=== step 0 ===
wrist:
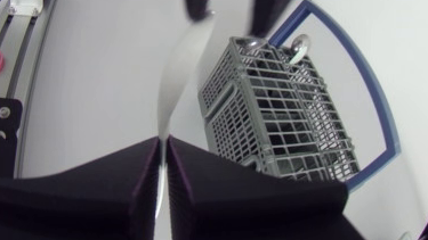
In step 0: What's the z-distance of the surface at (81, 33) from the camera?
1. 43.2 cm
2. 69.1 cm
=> 1.
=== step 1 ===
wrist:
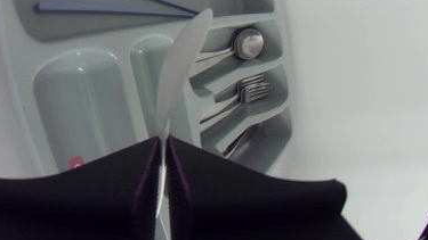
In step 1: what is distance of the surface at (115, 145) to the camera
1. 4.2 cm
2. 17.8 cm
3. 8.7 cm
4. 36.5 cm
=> 2.
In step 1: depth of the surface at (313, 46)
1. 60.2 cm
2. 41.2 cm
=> 1.
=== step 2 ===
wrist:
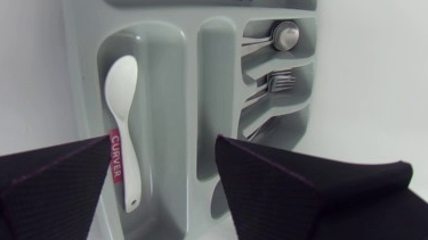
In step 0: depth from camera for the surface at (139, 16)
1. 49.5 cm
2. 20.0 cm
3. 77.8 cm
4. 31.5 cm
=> 1.
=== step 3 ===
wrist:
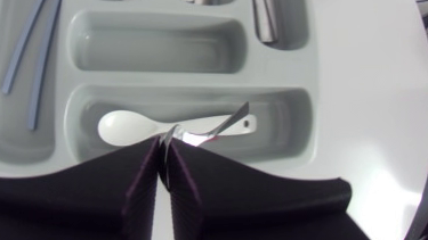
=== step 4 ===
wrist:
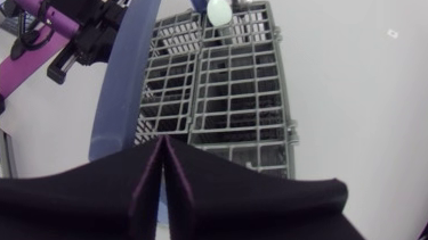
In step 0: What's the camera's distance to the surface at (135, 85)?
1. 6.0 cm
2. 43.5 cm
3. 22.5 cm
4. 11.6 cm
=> 2.
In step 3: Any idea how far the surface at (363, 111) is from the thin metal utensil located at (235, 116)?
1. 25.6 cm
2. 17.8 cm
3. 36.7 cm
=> 2.
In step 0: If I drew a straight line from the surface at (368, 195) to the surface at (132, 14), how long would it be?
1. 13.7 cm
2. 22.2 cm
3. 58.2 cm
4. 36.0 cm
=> 3.
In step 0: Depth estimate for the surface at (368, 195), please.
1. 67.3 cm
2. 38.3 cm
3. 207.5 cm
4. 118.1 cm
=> 2.
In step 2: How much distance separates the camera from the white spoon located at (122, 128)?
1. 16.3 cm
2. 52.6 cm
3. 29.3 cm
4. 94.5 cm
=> 1.
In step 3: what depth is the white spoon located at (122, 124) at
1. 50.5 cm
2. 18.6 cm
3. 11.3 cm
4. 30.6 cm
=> 2.
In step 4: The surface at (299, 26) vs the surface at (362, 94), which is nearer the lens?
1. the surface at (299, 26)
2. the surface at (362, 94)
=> 2.
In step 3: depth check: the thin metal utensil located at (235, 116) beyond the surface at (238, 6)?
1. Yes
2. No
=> 1.
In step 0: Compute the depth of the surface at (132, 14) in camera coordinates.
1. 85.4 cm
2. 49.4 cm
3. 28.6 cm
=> 2.
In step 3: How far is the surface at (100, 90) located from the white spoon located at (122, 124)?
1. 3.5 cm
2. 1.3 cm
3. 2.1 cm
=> 1.
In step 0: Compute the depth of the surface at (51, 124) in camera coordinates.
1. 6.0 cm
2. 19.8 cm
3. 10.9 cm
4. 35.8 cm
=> 4.
